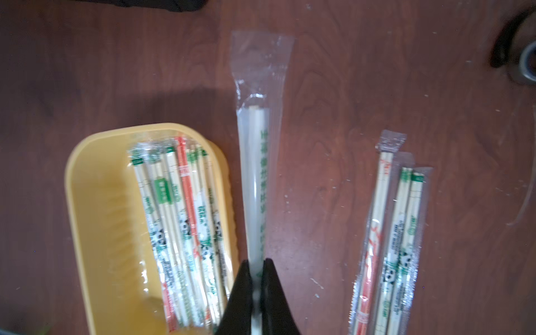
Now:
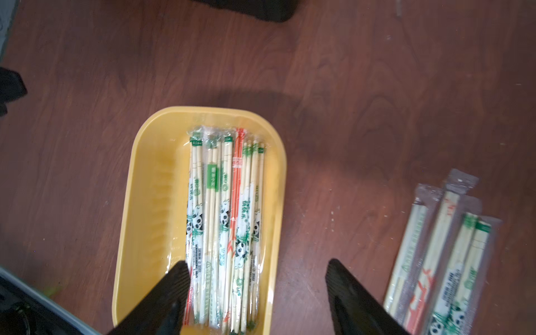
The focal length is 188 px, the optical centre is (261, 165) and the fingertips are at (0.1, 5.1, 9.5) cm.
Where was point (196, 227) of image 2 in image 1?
[159, 242]
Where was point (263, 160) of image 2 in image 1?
[210, 161]
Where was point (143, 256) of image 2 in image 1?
[113, 282]
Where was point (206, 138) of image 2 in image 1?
[146, 154]
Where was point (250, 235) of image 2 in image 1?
[212, 237]
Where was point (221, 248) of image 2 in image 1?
[188, 255]
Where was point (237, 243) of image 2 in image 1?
[202, 248]
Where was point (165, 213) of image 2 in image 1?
[129, 234]
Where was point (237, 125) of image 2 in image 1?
[174, 134]
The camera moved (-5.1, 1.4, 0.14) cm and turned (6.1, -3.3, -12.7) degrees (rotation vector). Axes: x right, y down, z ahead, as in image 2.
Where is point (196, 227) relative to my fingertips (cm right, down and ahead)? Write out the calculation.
Same point in image 1: (159, 242)
Lens distortion: small
Without the rotation = (159, 242) rotated by (-6.1, 3.3, 12.7) degrees = (152, 239)
Shift in x = 152 - 196 = -44 px
Pixels from centre = 152 - 261 = -109 px
Depth = (focal length * move right - pixels from centre * move ahead) / shift = (188 * (-5.1) - (-109) * 0.14) / (-44) = (-958.8 - (-15.26)) / (-44) = -943.54 / (-44) = 21.4 cm
Right of the camera ≈ -7.4 cm
Down from the camera ≈ 6.6 cm
Offset = (right, down, depth) - fingertips = (-7.4, 6.6, 21.4) - (0.1, 5.1, 9.5) = (-7.5, 1.5, 11.9) cm
If I closed now, would that point be between the fingertips? no
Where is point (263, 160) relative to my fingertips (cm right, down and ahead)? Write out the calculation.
Same point in image 1: (210, 161)
Lens distortion: small
Without the rotation = (210, 161) rotated by (-6.1, 3.3, 12.7) degrees = (221, 171)
Shift in x = 221 - 263 = -42 px
Pixels from centre = 221 - 261 = -40 px
Depth = (focal length * move right - pixels from centre * move ahead) / shift = (188 * (-5.1) - (-40) * 0.14) / (-42) = (-958.8 - (-5.6)) / (-42) = -953.2 / (-42) = 22.7 cm
Right of the camera = (x - centre x) * depth / focal length = (263 - 261) * 22.7 / 188 = 0.2 cm
Down from the camera = (y - centre y) * depth / focal length = (160 - 165) * 22.7 / 188 = -0.6 cm
Offset = (right, down, depth) - fingertips = (0.2, -0.6, 22.7) - (0.1, 5.1, 9.5) = (0.1, -5.7, 13.2) cm
If I closed now, would that point be between the fingertips? no
